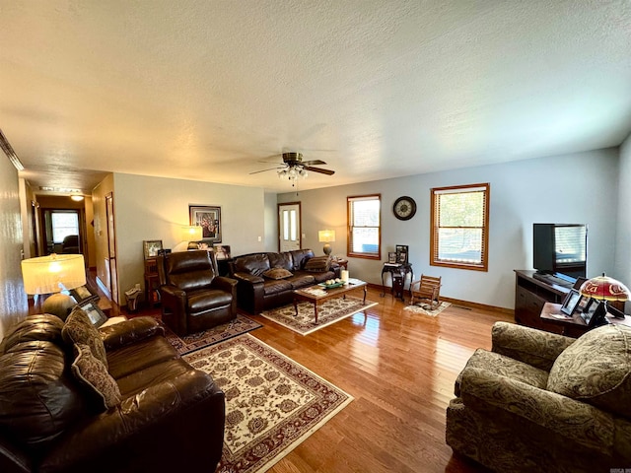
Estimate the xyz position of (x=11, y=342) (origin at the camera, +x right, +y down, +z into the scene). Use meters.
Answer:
(-1.68, 0.59, 1.40)

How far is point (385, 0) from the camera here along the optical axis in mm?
1083

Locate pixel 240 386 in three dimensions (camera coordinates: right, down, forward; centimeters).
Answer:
(-70, 140, 235)

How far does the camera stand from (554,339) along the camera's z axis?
1810 millimetres

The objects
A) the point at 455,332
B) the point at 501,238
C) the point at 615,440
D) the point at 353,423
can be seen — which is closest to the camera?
the point at 615,440

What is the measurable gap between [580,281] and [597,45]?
210 cm

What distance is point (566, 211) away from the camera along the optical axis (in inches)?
145

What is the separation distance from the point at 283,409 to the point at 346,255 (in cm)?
460

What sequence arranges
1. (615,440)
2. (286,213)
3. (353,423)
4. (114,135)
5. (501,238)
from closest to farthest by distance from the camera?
(615,440)
(353,423)
(114,135)
(501,238)
(286,213)

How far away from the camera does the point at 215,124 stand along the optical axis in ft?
7.81

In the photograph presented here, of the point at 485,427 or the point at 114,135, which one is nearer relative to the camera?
the point at 485,427

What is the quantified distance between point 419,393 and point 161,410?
2.04m

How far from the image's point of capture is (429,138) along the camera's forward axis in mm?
2879

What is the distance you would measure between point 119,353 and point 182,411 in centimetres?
121

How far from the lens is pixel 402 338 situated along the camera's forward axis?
3324 mm

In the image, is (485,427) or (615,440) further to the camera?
(485,427)

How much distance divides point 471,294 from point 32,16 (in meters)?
5.68

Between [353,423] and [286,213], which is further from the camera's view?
[286,213]

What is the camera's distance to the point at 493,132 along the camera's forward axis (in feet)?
8.95

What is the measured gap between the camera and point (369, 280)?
19.8 ft

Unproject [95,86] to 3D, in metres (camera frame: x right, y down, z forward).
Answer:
(-1.46, -1.00, 1.68)

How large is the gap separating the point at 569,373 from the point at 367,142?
8.49ft

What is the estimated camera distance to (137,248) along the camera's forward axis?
4605mm
